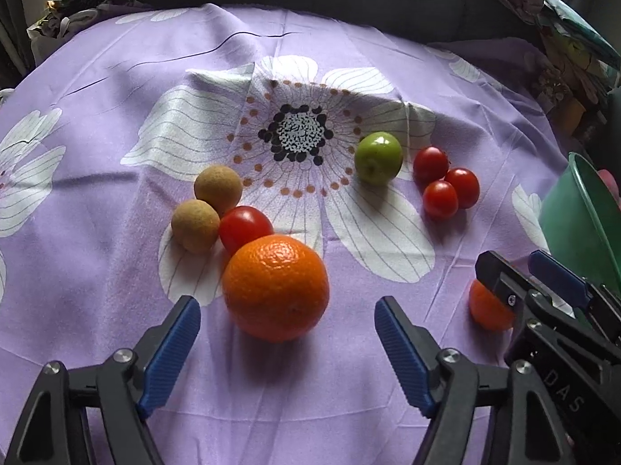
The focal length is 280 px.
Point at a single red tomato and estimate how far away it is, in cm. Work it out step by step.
Position in the image: (244, 227)
Edge pixels: (220, 237), (264, 214)
Apparent size = √((264 - 220)² + (237 - 214)²) = 50 px
Physical size ≈ 2.4 cm
Depth = focal length · physical size / apparent size = 280 · 2.4 / 50 = 13.4 cm
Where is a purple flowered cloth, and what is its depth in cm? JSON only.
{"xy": [336, 47], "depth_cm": 28.1}
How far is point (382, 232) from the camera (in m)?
0.168
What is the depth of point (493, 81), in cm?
35.0
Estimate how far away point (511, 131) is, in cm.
26.0
